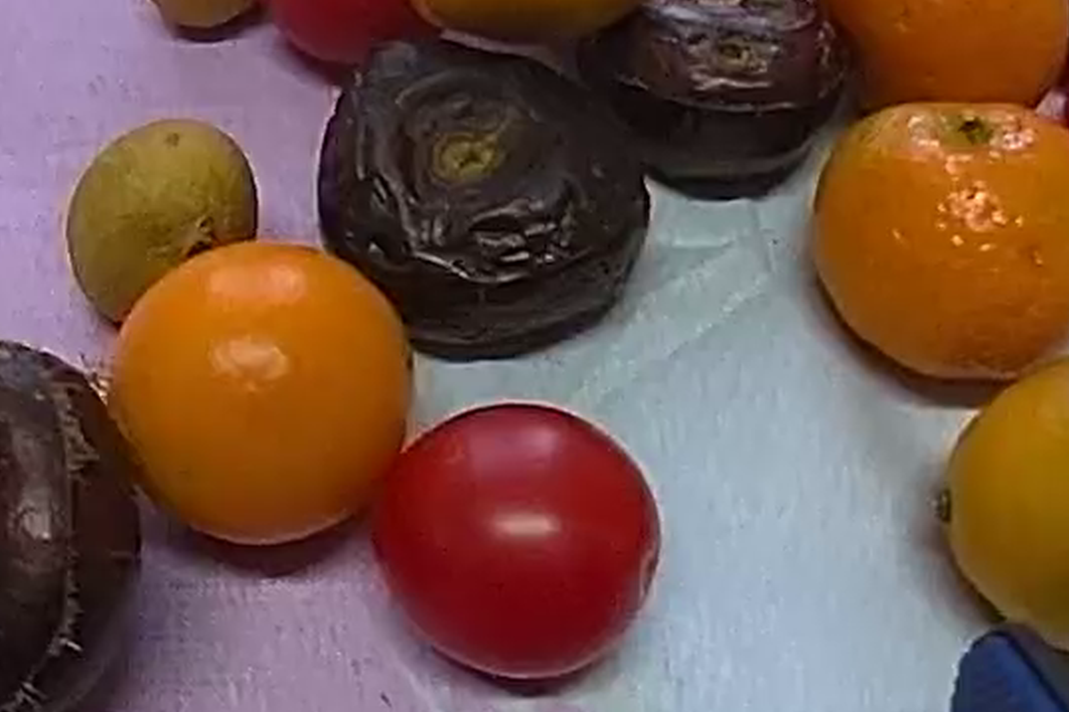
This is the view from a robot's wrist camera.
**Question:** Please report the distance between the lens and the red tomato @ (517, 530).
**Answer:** Close to 12.4 centimetres.

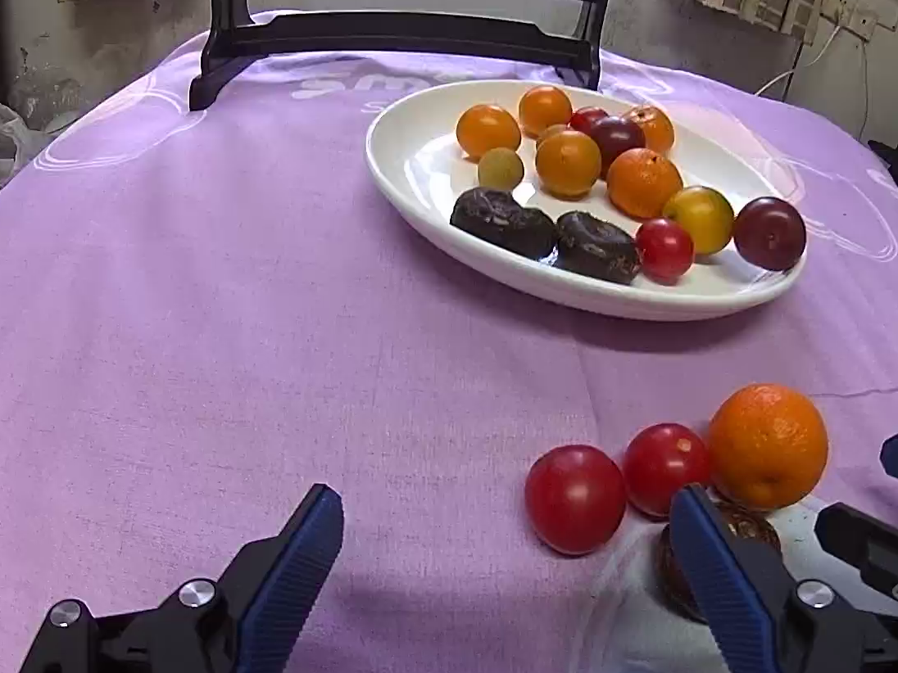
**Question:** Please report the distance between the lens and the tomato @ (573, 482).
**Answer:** Close to 13.9 centimetres.

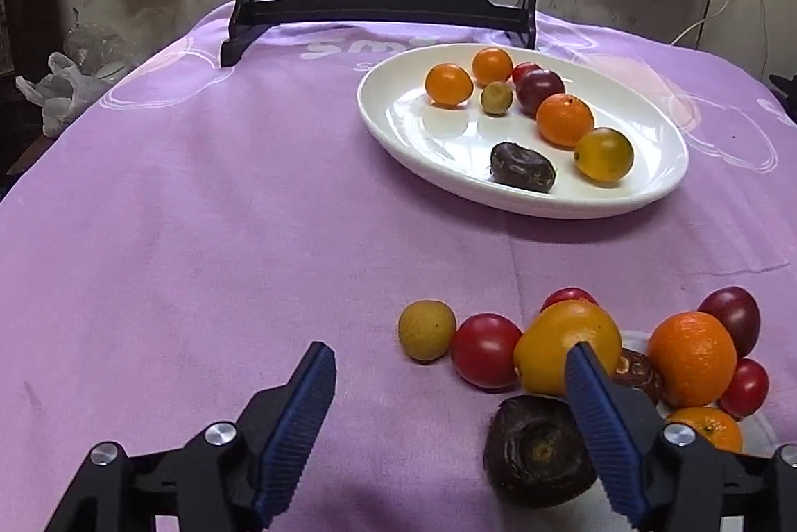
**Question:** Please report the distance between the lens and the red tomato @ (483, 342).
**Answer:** Close to 16.8 centimetres.

